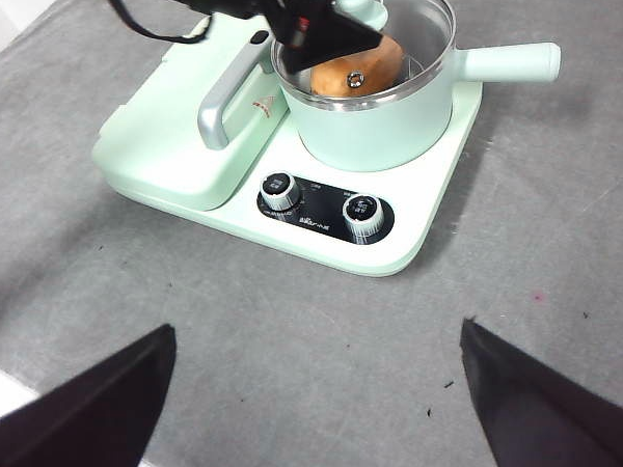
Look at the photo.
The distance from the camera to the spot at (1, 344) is 50 cm.
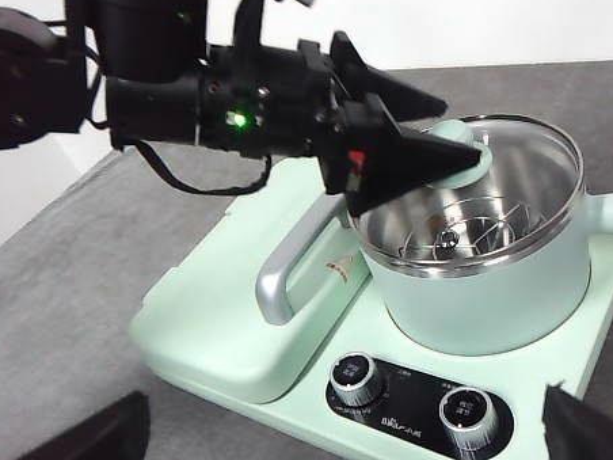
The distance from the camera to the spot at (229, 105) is 34 cm.
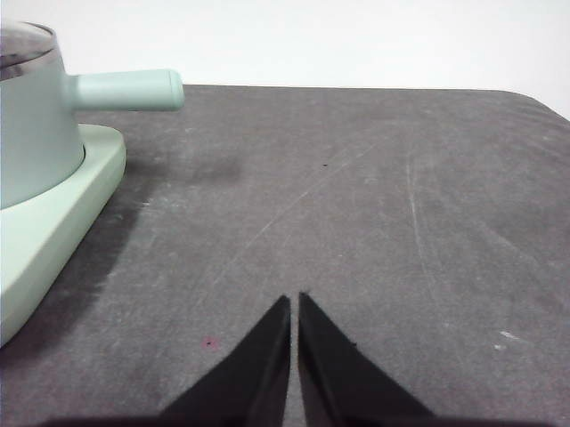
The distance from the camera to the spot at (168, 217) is 36 cm.
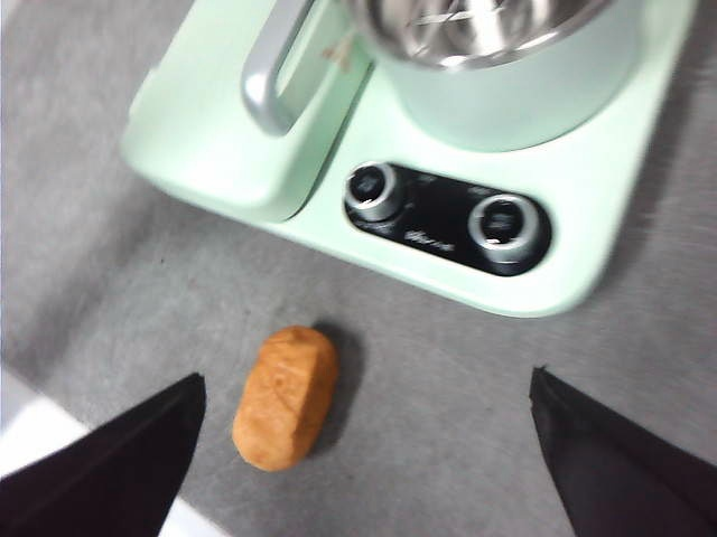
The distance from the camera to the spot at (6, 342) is 50 cm.
